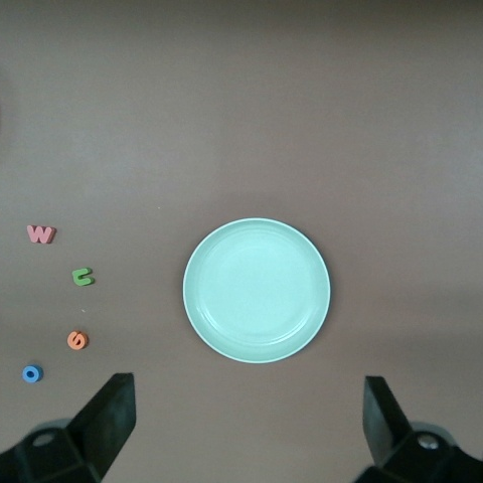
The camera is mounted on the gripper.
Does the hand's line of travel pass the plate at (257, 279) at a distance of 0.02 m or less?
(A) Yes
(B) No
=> (B) No
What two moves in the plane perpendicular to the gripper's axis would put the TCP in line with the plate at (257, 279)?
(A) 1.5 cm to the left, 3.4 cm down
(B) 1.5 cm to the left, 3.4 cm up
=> (A) 1.5 cm to the left, 3.4 cm down
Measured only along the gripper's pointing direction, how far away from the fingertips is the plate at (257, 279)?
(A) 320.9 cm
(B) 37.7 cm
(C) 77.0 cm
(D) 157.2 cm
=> (B) 37.7 cm
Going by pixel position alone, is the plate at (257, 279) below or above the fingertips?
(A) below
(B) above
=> (B) above
